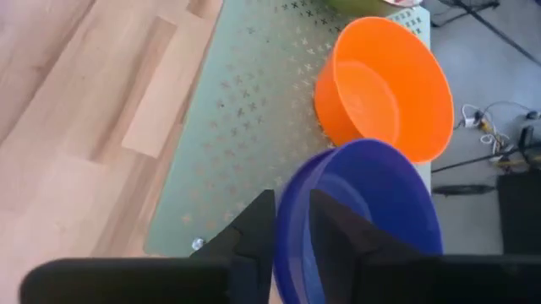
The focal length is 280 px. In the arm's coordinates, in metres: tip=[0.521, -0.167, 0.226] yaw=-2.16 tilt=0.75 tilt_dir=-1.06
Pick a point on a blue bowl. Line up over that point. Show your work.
Blue bowl: pixel (363, 172)
Going straight down, the gripper lands at: (197, 225)
Offset right in the picture ≈ 0.065 m
Offset up in the picture ≈ 0.024 m
Picture right, in the arm's axes = (cos(yaw), sin(yaw)) = (cos(-2.16), sin(-2.16)) = (-0.556, -0.831)
Picture up, in the arm's axes = (-sin(yaw), cos(yaw)) = (0.831, -0.556)
Move = offset right × picture right + offset up × picture up = 0.065 × (-0.556, -0.831) + 0.024 × (0.831, -0.556) = (-0.016, -0.067) m
Target = tip + move = (0.521, -0.167) + (-0.016, -0.067) = (0.505, -0.234) m
Distance to move = √((-0.016)² + (-0.067)²) = 0.069 m
Already lined up (within 0.02 m)? 0.069 ≥ 0.02, so no
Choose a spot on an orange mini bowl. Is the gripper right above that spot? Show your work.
Orange mini bowl: pixel (384, 98)
Going straight down, the gripper lands at: (197, 225)
Offset right in the picture ≈ 0.131 m
Offset up in the picture ≈ 0.107 m
Picture right, in the arm's axes = (cos(yaw), sin(yaw)) = (cos(-2.16), sin(-2.16)) = (-0.556, -0.831)
Picture up, in the arm's axes = (-sin(yaw), cos(yaw)) = (0.831, -0.556)
Move = offset right × picture right + offset up × picture up = 0.131 × (-0.556, -0.831) + 0.107 × (0.831, -0.556) = (0.016, -0.168) m
Target = tip + move = (0.521, -0.167) + (0.016, -0.168) = (0.537, -0.335) m
Distance to move = √(0.016² + (-0.168)²) = 0.169 m
Lined up (within 0.02 m)? 0.169 ≥ 0.02, so no
